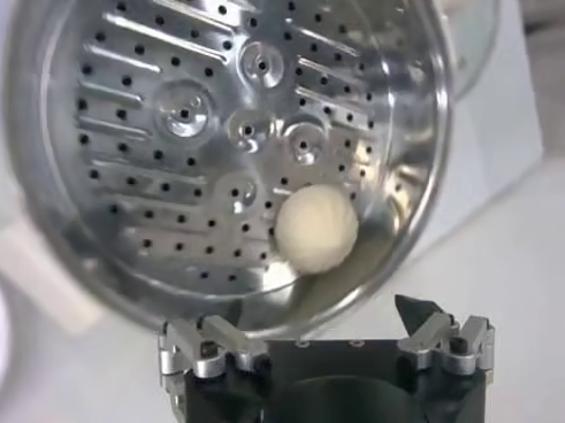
I want to know how far the surface at (x=213, y=358) is from the surface at (x=445, y=67). Report lengths in centimetres. Round it. Format: JSON
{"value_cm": 26}
Any shiny steamer in view? Format: JSON
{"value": true}
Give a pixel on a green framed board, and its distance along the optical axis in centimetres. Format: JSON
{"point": null, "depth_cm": null}
how far apart the surface at (x=390, y=167) and the surface at (x=121, y=113)
Report lengths in centimetres. Round it. Format: JSON
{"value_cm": 23}
